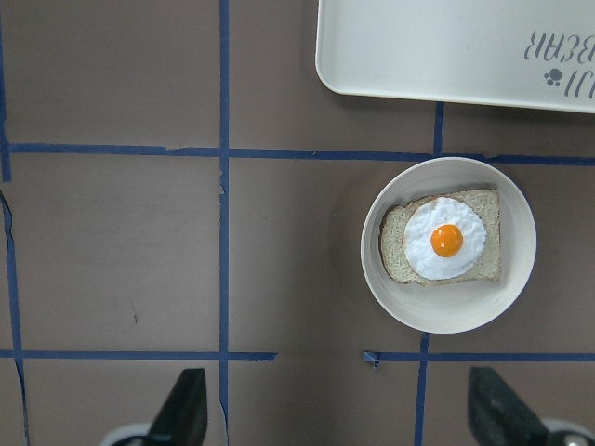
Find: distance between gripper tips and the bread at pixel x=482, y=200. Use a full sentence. The bread at pixel x=482, y=200 sits 15.1 in from the gripper's fingertips.
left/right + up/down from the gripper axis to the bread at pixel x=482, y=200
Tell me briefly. Move 7.4 in to the right and 1.9 in up.
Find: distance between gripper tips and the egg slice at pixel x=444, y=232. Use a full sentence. The egg slice at pixel x=444, y=232 sits 13.7 in from the gripper's fingertips.
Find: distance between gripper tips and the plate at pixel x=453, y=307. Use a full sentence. The plate at pixel x=453, y=307 sits 15.3 in from the gripper's fingertips.
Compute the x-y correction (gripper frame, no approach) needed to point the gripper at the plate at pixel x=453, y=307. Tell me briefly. You'd move 6.5 in to the right and 3.1 in down.
